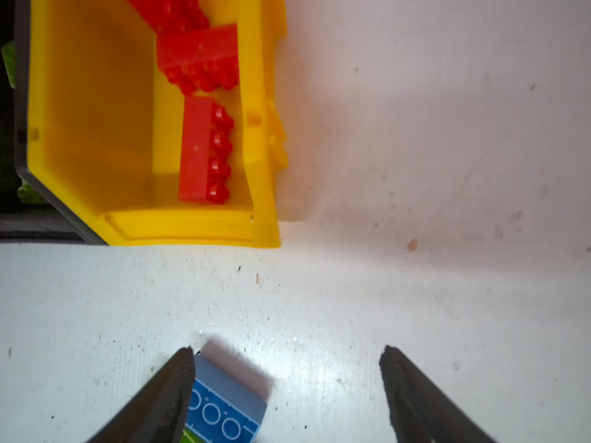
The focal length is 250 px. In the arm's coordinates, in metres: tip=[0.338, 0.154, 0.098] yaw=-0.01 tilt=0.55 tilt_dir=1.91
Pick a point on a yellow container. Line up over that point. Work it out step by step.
Yellow container: pixel (105, 105)
Spot straight below the gripper: (306, 300)
Error right in the image ≈ -0.121 m
Error up in the image ≈ 0.122 m
Image right, in the arm's axes = (cos(yaw), sin(yaw)) = (cos(-0.01), sin(-0.01)) = (1.000, -0.010)
Image up, in the arm's axes = (-sin(yaw), cos(yaw)) = (0.010, 1.000)
Move = error right · image right + error up · image up = -0.121 · (1.000, -0.010) + 0.122 · (0.010, 1.000) = (-0.120, 0.123) m
Goal = tip + move = (0.338, 0.154) + (-0.120, 0.123) = (0.218, 0.277) m
Distance to move = √((-0.120)² + 0.123²) = 0.172 m
Lined up before moving (within 0.02 m)? 0.172 ≥ 0.02, so no
